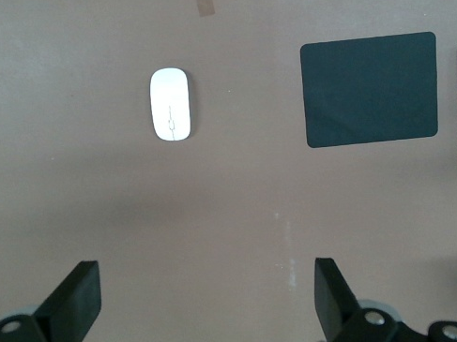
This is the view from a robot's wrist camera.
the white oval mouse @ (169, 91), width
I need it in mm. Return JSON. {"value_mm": 58}
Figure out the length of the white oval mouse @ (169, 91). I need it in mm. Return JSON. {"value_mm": 110}
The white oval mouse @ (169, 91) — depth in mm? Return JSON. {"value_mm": 554}
